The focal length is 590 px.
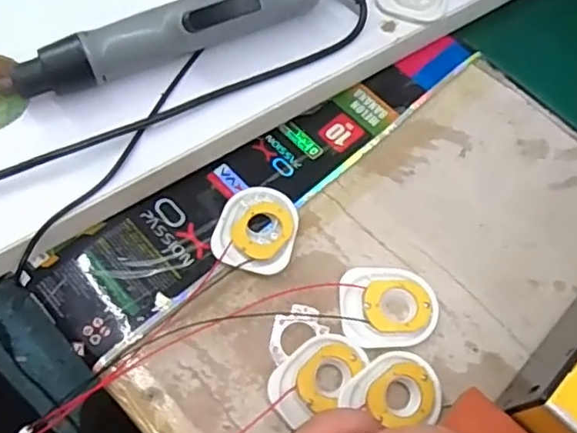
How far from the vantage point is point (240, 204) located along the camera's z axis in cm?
37.7

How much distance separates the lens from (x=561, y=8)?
529mm

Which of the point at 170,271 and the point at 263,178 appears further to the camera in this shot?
the point at 263,178

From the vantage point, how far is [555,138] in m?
0.416

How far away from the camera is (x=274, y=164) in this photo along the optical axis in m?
0.402

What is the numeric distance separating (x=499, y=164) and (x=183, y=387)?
254mm

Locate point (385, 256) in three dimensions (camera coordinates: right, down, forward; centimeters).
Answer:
(6.1, 2.5, 37.8)

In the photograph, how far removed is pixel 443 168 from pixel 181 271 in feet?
0.620

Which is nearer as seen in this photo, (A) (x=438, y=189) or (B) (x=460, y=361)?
(B) (x=460, y=361)

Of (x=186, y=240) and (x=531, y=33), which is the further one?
(x=531, y=33)

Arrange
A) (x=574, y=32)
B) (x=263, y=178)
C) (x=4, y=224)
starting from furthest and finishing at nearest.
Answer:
(x=574, y=32), (x=263, y=178), (x=4, y=224)

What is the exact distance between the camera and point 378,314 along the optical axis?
351 mm

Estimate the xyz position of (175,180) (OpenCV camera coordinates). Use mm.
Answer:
(-74, -23, 384)

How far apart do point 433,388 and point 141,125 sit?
233 mm

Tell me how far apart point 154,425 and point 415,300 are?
0.166 metres

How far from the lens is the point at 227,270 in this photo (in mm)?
360

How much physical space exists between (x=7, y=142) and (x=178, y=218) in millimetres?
117

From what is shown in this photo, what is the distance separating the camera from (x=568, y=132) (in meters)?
0.418

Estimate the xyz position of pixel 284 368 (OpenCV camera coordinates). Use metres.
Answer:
(-0.003, 0.084, 0.327)

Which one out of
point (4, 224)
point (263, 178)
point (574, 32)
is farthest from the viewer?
point (574, 32)

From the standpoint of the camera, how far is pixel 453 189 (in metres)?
0.402

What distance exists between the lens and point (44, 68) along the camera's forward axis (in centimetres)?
35.5

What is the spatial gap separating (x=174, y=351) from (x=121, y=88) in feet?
0.558
